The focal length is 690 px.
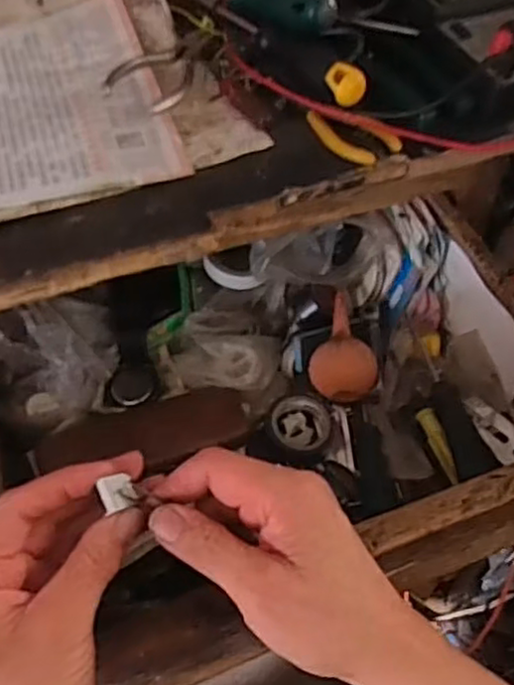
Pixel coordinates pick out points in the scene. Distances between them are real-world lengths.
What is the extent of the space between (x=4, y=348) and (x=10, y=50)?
22.3cm

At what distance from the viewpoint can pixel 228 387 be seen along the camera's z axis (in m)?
0.53

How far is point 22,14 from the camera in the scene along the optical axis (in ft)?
1.78

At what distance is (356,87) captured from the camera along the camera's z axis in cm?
44.6

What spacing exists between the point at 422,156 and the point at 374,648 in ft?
1.01

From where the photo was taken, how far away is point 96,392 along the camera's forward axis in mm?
520

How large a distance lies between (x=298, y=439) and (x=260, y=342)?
8.5 cm

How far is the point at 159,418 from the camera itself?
0.51 m

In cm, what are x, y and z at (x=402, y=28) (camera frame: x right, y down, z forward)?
(10.1, -21.7, 48.1)

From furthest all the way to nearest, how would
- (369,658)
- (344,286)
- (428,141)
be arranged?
(344,286) > (428,141) > (369,658)

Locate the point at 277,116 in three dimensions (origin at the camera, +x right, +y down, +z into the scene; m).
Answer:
(0.014, -0.156, 0.481)

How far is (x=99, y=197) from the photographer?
1.403ft

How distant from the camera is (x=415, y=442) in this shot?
1.705 feet

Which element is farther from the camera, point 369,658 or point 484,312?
point 484,312

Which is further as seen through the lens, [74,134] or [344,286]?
[344,286]

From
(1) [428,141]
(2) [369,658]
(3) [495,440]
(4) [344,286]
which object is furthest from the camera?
(4) [344,286]

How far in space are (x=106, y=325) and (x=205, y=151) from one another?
0.17 meters

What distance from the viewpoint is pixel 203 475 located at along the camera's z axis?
33.0 cm

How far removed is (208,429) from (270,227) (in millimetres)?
153

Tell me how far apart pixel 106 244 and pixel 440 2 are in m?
0.29

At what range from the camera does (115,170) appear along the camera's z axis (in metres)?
0.44

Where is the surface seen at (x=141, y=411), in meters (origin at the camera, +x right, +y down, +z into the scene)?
(-0.085, 0.051, 0.511)

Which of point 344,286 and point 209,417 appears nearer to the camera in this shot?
point 209,417
